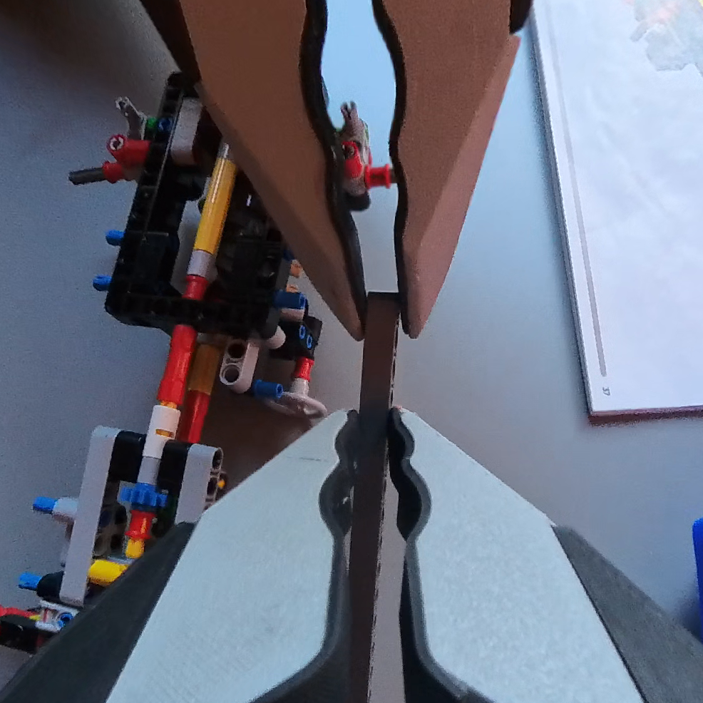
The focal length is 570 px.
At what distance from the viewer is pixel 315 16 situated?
125 mm

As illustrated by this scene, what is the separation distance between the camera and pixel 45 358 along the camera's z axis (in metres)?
0.237

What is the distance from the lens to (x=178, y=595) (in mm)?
77

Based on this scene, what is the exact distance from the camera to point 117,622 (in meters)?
0.073

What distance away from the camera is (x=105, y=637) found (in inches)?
2.76

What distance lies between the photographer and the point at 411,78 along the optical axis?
0.407ft

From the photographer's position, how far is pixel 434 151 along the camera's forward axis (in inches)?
5.05

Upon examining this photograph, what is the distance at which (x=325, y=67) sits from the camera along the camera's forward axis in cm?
28.7

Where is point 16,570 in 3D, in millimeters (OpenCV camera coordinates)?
(-123, 82, 203)

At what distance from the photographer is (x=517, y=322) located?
0.767 feet
